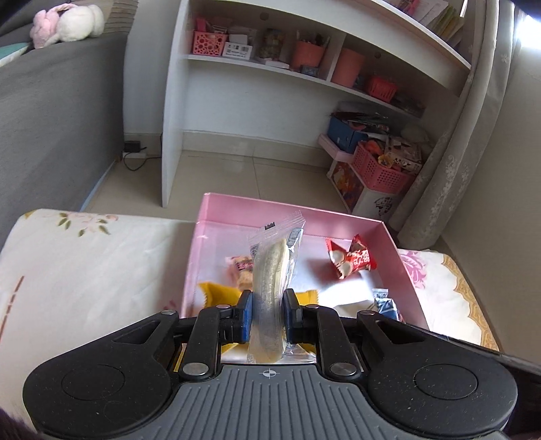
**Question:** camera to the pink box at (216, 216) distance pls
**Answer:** 313 mm.

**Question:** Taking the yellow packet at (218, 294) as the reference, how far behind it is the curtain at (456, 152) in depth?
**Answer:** 386 mm.

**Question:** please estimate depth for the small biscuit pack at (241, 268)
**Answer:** 251 mm.

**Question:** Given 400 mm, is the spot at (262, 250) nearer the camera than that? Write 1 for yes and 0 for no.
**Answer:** 1

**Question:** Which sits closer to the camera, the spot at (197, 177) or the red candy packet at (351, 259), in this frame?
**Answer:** The red candy packet at (351, 259).

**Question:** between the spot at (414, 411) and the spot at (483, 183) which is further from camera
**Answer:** The spot at (483, 183).

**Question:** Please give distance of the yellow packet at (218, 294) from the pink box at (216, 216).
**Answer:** 129 mm.

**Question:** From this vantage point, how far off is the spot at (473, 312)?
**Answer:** 318 mm.

